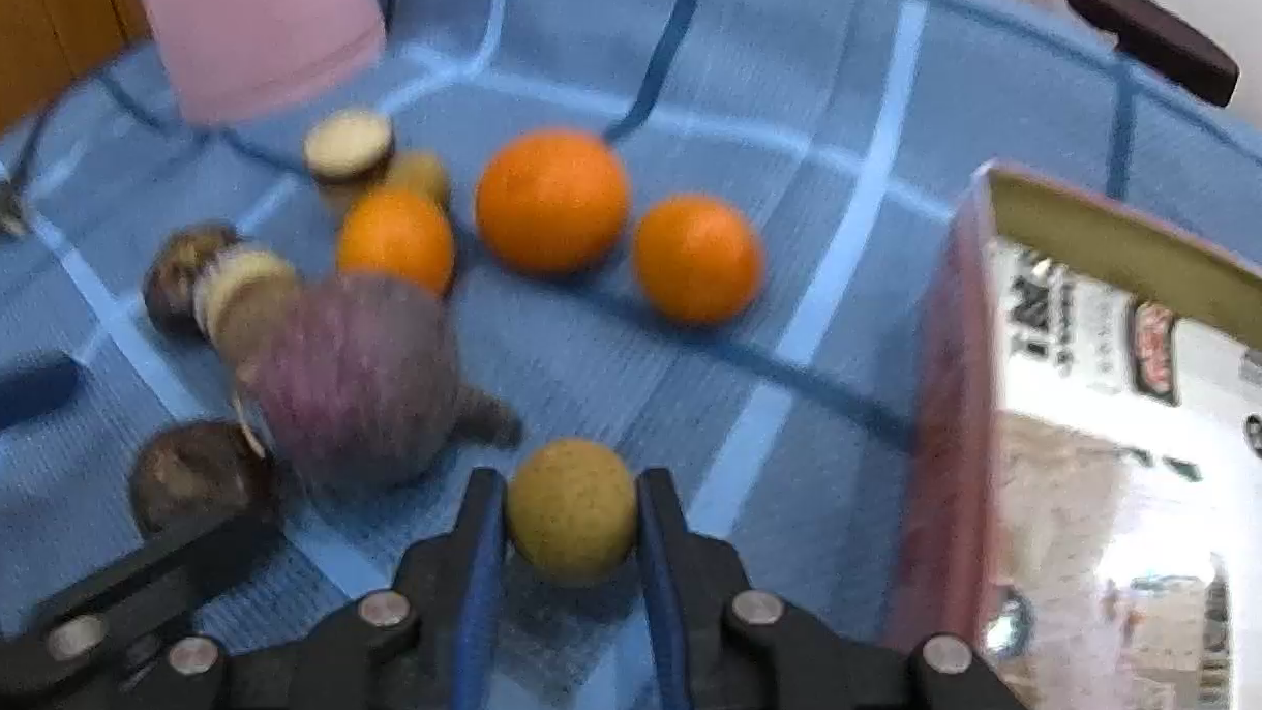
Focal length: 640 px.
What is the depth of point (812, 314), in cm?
17.3
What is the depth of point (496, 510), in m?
0.108
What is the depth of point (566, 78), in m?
0.286
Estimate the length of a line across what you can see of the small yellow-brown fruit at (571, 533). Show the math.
True size ≈ 2.8 cm
Edges: (571, 437), (571, 587)
Size in the image = 587 − 437 = 150 px
